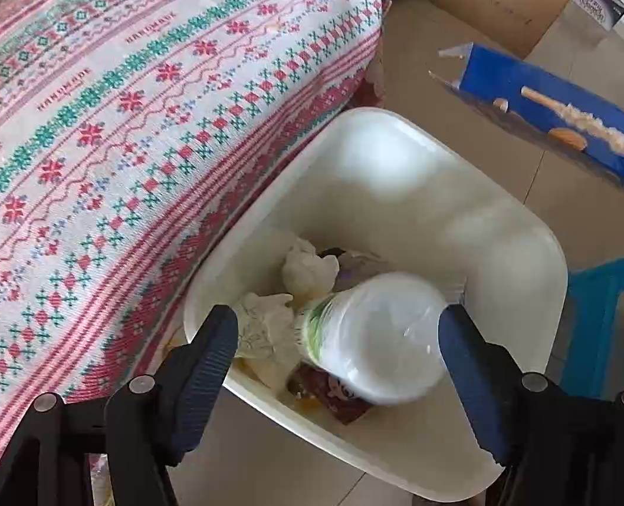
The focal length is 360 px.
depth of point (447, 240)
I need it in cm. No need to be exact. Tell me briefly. From the viewpoint of this photo, point (447, 240) is 32 cm away.
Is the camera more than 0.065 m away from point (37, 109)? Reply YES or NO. YES.
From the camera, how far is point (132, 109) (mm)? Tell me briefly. Relative to the camera, point (132, 109) sits at a depth of 162 mm.
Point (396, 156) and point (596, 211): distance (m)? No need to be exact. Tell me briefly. The distance separating point (396, 156) and point (596, 211) is roughly 0.72 m.
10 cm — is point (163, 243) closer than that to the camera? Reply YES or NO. NO.
